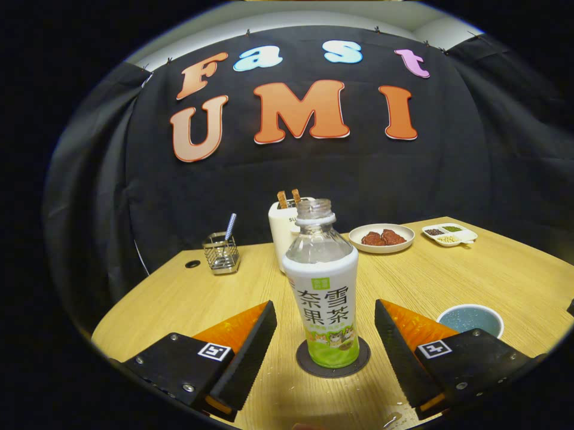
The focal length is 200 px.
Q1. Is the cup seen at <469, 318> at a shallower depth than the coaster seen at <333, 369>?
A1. yes

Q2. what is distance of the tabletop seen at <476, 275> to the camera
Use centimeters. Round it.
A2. The distance between the lens and the tabletop seen at <476, 275> is 24 centimeters.

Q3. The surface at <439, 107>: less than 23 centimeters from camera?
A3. no

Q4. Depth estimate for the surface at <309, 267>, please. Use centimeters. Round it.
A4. In camera coordinates, the surface at <309, 267> has a depth of 12 centimeters.

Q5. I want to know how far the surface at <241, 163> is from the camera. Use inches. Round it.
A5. In this image, the depth of the surface at <241, 163> is roughly 27 inches.

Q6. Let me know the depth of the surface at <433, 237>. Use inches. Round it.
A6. The surface at <433, 237> is at a depth of 17 inches.

